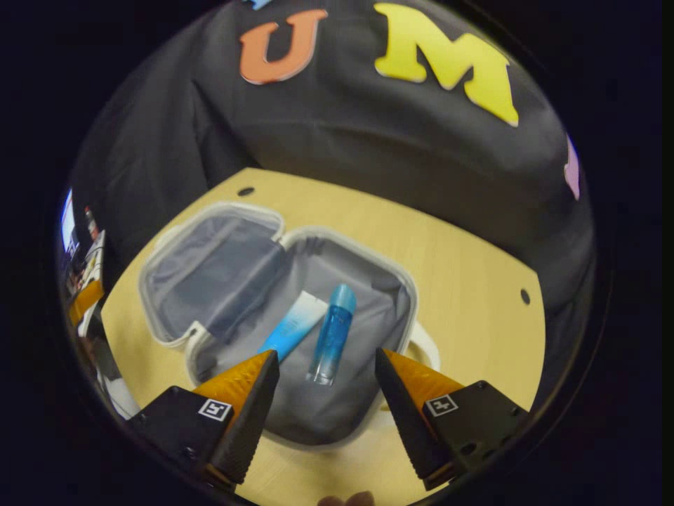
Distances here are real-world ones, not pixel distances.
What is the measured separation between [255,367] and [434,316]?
0.30m

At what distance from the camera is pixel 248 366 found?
0.356ft

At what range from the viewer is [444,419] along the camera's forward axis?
55 mm

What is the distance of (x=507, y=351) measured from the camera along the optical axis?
274mm

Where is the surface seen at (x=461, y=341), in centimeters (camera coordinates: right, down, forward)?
(19.9, 15.0, 29.7)

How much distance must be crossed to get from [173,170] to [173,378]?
0.69m

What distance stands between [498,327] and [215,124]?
0.85 meters

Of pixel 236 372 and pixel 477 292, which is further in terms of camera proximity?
pixel 477 292

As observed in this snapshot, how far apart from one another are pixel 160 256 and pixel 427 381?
0.46 meters

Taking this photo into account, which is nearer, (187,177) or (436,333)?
(436,333)

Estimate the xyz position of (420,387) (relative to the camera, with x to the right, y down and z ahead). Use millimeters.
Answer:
(42, 72, 87)

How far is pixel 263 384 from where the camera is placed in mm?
95

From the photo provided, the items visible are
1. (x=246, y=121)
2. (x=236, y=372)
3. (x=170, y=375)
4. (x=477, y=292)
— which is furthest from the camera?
(x=246, y=121)

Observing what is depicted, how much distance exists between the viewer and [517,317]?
1.049 ft

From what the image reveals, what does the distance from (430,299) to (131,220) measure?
40.13 inches

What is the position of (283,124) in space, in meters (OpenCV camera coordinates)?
(-0.137, -0.409, 0.532)

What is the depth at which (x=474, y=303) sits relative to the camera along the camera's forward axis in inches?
13.73

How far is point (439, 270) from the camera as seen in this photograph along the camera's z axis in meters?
0.41

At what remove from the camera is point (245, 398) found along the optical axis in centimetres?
7.6

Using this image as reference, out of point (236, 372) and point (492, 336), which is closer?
point (236, 372)

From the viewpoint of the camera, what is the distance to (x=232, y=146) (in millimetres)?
559

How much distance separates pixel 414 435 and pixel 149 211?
97.9cm

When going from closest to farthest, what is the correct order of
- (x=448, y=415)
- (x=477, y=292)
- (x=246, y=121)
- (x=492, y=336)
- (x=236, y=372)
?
(x=448, y=415)
(x=236, y=372)
(x=492, y=336)
(x=477, y=292)
(x=246, y=121)
